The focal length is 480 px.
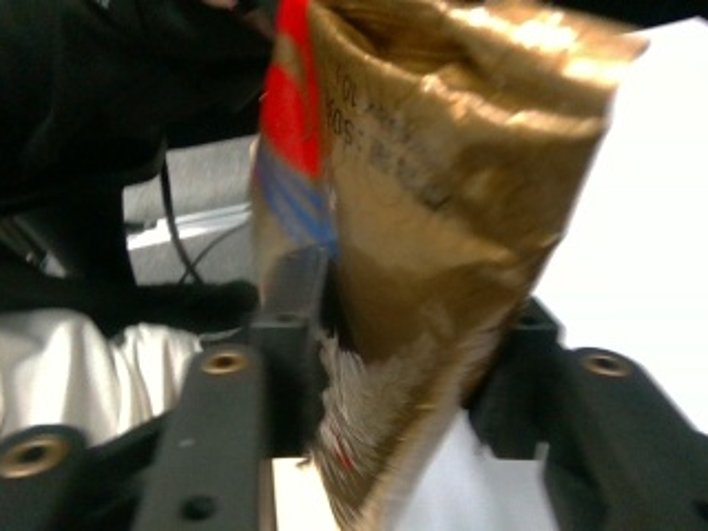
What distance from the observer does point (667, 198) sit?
0.382m

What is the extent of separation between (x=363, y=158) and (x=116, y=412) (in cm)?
32.5

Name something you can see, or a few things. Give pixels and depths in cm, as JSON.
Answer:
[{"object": "gold bag", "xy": [423, 222], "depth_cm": 7.2}]

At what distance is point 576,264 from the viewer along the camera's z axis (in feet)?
1.142

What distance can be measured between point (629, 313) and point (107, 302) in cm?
39.5

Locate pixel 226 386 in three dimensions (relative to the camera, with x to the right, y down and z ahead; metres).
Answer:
(-0.018, 0.017, 0.068)

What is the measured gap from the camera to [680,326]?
0.994 feet

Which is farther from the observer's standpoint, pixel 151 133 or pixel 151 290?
pixel 151 290

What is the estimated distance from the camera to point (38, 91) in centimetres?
32.7

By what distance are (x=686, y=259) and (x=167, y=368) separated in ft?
1.285

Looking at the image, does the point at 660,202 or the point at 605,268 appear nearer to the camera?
the point at 605,268

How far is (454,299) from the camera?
7.4cm

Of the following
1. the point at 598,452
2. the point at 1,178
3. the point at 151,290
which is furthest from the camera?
the point at 151,290

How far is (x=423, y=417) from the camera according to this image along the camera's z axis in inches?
3.64

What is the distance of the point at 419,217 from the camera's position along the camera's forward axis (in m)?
0.072

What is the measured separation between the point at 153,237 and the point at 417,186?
1.600m

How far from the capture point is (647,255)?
0.345 meters

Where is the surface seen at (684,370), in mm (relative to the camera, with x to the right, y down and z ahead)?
(191, 61, 282)
